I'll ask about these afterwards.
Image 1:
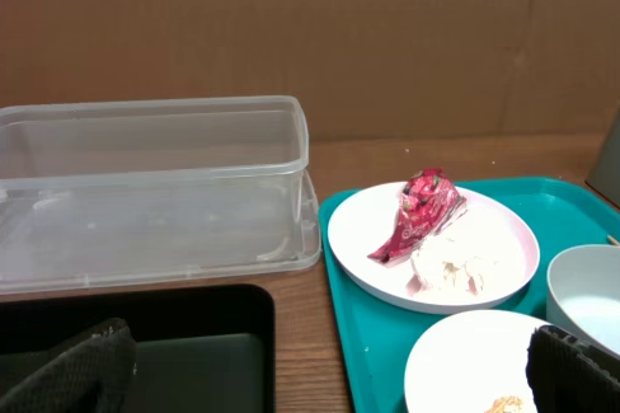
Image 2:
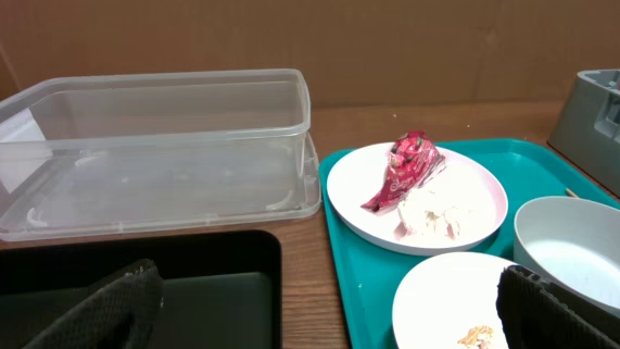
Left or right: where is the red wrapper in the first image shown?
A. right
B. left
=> A.
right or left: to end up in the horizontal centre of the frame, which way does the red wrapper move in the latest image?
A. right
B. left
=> B.
